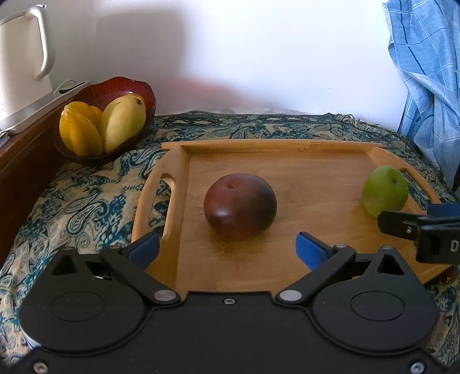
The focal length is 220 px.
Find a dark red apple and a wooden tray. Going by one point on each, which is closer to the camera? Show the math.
Dark red apple: at (240, 204), depth ≈ 17.5 cm
Wooden tray: at (316, 179), depth ≈ 26.5 cm
Comparison: 17.5 < 26.5
Closer: dark red apple
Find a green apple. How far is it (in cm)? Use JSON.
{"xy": [385, 190], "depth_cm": 18.0}
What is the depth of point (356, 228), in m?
0.20
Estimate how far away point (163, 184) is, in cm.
26.1
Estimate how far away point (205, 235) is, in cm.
19.9
